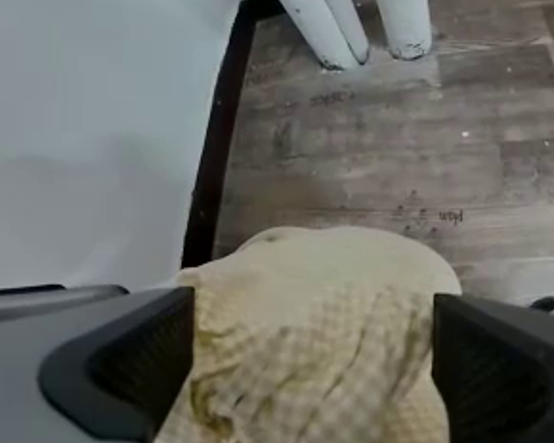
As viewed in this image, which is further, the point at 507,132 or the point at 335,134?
the point at 335,134

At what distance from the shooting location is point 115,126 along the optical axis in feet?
1.46

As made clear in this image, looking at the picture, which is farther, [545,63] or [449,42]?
[449,42]

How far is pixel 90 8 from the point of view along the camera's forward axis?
35.5 centimetres

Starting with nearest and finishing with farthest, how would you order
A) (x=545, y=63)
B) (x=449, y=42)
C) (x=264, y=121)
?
(x=545, y=63) < (x=449, y=42) < (x=264, y=121)

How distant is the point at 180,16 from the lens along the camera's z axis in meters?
0.50

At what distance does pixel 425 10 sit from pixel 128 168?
1.893 ft

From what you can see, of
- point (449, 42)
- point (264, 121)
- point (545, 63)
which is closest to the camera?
point (545, 63)

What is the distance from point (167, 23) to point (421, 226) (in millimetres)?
618

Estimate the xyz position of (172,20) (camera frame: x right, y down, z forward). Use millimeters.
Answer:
(-231, -402, 490)

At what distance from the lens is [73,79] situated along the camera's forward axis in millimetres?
368

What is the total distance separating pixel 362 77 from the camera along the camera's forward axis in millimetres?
509

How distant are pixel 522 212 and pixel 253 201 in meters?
0.50

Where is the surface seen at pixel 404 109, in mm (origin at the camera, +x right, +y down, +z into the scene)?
(231, -198, 459)

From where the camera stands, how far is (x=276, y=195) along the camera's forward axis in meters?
0.59

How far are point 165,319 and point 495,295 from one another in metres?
0.46

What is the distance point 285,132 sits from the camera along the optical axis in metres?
0.59

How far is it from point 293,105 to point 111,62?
14.57 inches

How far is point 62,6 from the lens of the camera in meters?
0.32

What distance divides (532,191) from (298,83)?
50.7 cm

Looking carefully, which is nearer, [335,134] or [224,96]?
[335,134]

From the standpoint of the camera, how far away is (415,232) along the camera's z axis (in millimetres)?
437

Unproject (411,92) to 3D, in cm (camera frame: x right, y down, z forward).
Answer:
(24.8, -23.1, 45.3)
